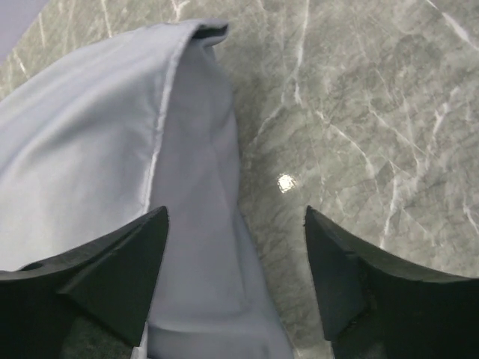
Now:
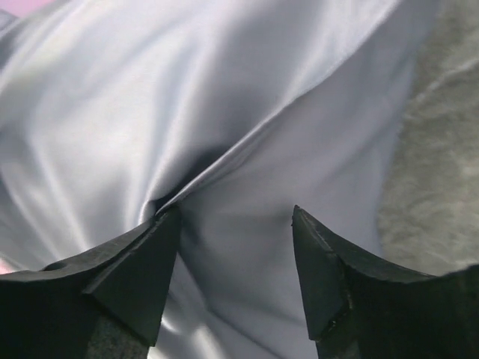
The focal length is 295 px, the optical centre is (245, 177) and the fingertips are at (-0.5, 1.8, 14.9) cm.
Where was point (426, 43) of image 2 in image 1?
[247, 102]
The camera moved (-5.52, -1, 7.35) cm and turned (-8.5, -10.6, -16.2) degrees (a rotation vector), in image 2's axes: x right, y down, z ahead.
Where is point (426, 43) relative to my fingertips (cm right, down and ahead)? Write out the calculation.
Match in image 1: (247, 102)
Lens distortion: small
Corrected for the turn = (247, 102) rotated by (8.5, 10.6, 16.2) degrees = (332, 63)
Disparity in x = 332 - 426 = -94 px
Pixels from centre = 332 - 245 = 87 px
Depth = (focal length * move right - pixels from centre * move ahead) / disparity = (295 * (-5.52) - 87 * 7.35) / (-94) = (-1628.4 - 639.45) / (-94) = -2267.85 / (-94) = 24.1 cm
Right of the camera ≈ 15.0 cm
Down from the camera ≈ -11.2 cm
Offset = (right, down, depth) - fingertips = (15.0, -11.2, 24.1) - (-0.5, 1.8, 14.9) = (15.5, -13.0, 9.2) cm
Would closing now pinch that exact spot? no
